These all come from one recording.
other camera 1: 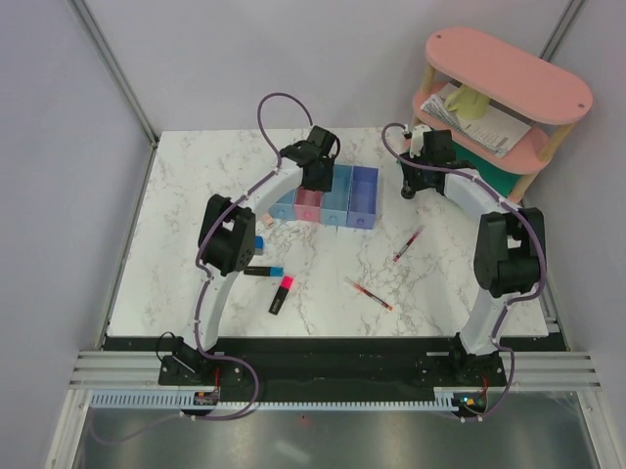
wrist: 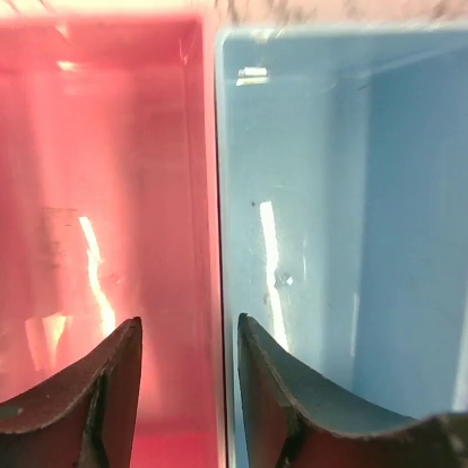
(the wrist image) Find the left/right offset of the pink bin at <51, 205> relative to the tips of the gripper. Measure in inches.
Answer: 2.2 in to the left
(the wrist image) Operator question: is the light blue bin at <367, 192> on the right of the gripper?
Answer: yes
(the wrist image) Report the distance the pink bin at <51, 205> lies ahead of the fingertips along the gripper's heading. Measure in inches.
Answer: 2.1 in
